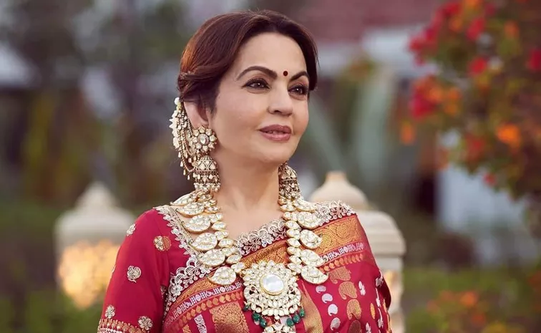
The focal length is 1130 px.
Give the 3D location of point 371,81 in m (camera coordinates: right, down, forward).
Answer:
(1.27, -1.07, 14.36)

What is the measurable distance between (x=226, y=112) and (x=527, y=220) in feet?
20.7

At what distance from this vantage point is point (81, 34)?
17812 millimetres

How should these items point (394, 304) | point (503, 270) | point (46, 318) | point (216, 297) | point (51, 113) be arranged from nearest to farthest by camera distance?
point (216, 297)
point (394, 304)
point (46, 318)
point (503, 270)
point (51, 113)

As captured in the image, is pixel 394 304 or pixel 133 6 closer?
pixel 394 304

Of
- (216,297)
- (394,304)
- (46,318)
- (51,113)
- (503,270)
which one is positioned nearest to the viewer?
(216,297)

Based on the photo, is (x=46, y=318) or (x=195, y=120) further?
(x=46, y=318)

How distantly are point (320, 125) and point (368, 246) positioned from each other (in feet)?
32.2

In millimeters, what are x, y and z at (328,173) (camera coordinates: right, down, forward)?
(250, 31, 4855)

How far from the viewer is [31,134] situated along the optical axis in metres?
16.8

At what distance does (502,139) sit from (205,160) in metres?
4.72

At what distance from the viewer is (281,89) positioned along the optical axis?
138 inches

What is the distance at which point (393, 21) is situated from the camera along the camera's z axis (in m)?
18.6

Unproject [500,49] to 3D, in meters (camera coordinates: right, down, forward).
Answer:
(1.63, -0.83, 8.03)

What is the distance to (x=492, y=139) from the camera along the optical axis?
26.9 ft

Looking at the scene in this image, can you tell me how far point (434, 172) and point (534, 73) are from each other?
9.76 metres

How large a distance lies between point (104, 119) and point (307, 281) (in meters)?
15.2

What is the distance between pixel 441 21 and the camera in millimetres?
8430

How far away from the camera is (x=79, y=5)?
687 inches

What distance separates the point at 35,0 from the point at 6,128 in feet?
8.89

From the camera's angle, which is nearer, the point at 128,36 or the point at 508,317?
the point at 508,317

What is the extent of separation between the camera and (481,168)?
9133mm

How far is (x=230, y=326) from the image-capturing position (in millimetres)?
3352
